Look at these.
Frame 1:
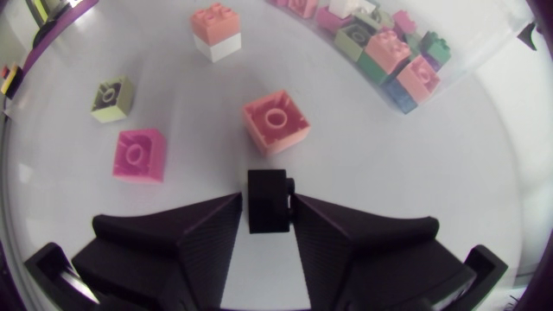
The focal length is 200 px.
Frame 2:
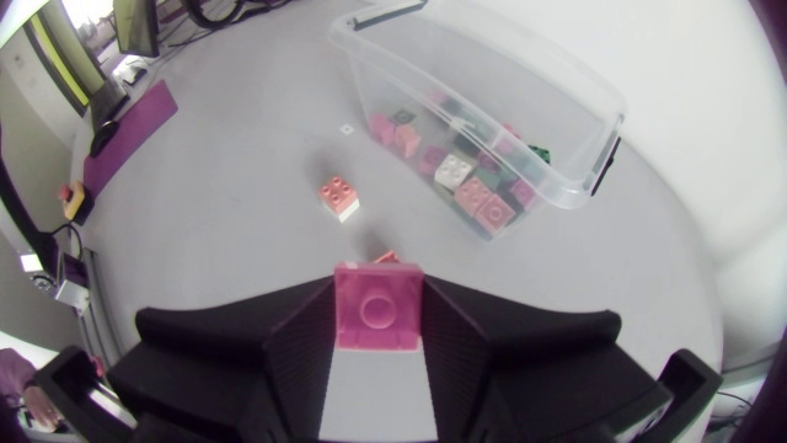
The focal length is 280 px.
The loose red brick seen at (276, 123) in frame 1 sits 0.122 meters from the camera.
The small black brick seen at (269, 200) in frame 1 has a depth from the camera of 0.097 meters.
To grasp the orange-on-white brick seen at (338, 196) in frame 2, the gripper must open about 0.046 meters.
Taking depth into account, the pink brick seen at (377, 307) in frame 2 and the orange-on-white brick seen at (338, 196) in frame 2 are 0.221 meters apart.
